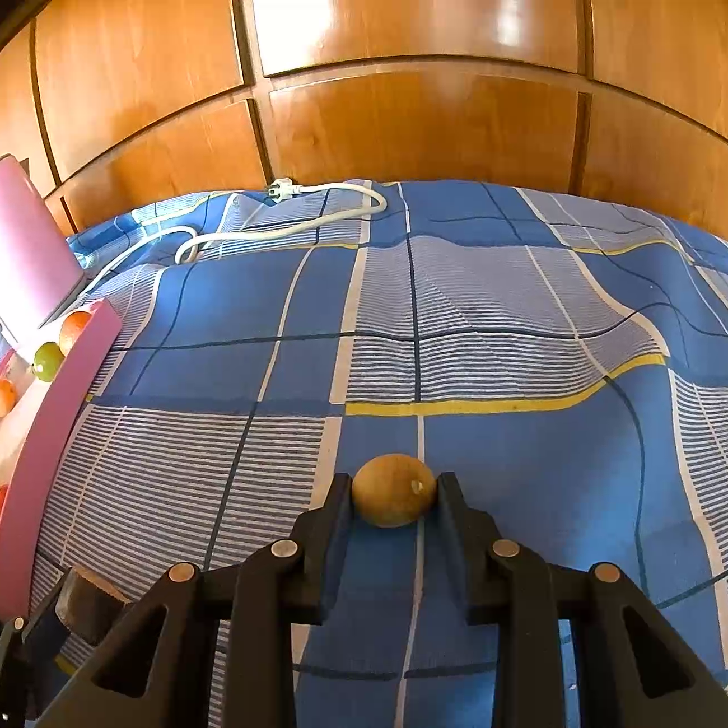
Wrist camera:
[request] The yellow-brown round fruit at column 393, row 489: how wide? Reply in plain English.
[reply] About 2.8 cm.
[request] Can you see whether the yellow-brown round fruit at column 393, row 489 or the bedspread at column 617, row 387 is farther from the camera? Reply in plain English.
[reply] That's the bedspread.
